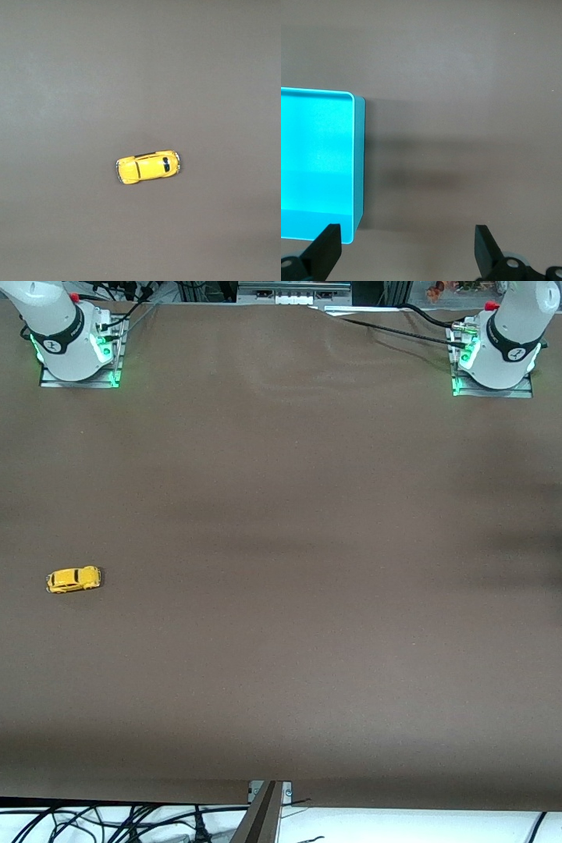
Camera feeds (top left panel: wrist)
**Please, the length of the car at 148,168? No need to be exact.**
113 mm.

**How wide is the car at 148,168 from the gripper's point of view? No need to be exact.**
44 mm.

